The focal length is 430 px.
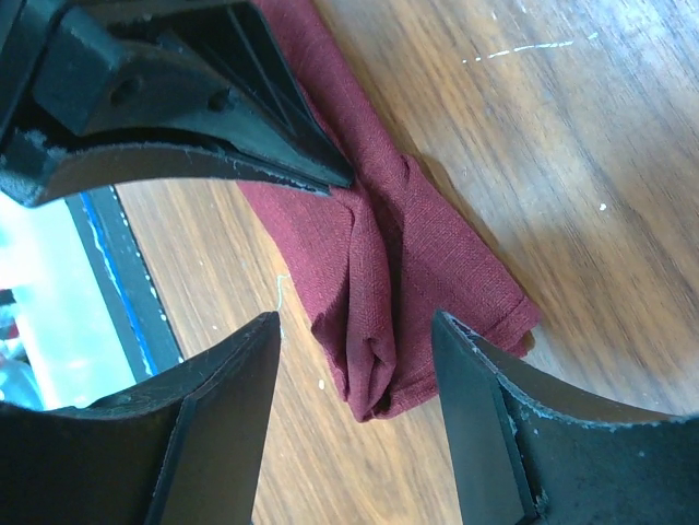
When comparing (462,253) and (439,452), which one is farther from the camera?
(439,452)

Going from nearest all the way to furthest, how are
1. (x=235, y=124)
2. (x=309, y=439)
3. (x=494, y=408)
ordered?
(x=494, y=408), (x=235, y=124), (x=309, y=439)

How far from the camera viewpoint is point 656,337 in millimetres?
136

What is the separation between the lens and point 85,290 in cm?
47.9

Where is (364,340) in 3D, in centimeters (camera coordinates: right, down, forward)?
(0.2, 2.7, 16.3)

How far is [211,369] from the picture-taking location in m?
0.093

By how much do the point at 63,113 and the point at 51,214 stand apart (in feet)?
1.666

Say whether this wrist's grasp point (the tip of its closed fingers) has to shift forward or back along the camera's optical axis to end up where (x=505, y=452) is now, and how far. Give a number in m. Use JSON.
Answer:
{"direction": "back", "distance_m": 0.073}

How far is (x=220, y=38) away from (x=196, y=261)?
0.660 ft

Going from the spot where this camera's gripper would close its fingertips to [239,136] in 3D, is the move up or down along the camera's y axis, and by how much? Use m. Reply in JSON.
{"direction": "up", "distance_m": 0.060}

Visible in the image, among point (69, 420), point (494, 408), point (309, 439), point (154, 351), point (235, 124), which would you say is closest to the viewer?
point (69, 420)

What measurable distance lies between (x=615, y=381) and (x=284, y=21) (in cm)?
20.1

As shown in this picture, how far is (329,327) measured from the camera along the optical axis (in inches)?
6.80

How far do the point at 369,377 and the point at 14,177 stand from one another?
0.420 feet

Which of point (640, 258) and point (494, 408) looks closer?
point (494, 408)

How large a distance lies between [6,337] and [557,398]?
3.556 feet

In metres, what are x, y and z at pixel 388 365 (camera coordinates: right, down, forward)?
(0.012, 0.038, 0.168)

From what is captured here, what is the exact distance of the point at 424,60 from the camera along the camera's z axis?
168 mm

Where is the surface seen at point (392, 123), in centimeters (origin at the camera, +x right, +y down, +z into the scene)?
(1.5, -6.2, 18.3)

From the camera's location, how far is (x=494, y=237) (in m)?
0.165

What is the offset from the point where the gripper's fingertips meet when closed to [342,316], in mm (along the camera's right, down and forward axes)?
(-5, 1, 24)

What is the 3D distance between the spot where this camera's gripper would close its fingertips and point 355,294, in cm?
1.9

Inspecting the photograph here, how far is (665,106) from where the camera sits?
0.123m

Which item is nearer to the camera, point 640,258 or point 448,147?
point 640,258

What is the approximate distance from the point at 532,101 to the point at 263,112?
0.090 meters

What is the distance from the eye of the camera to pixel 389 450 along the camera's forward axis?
22.7 centimetres

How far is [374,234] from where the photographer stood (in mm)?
170
